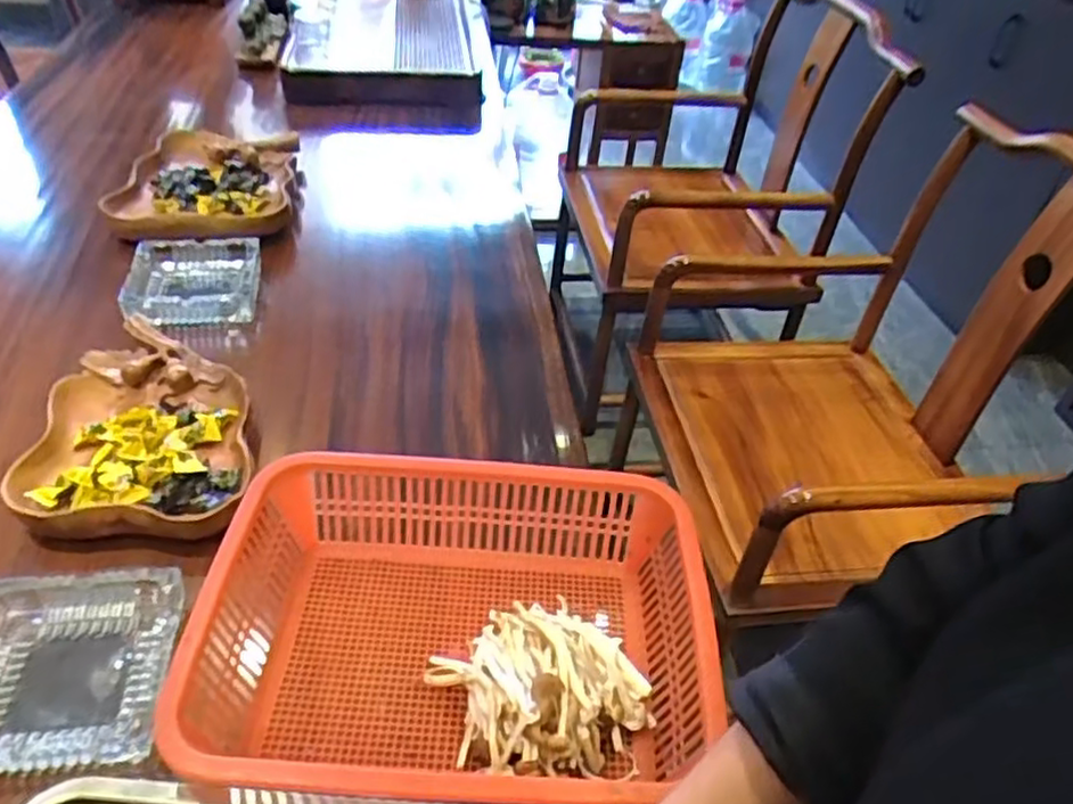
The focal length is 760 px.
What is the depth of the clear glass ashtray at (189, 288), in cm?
97.2
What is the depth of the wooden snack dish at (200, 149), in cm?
114.6
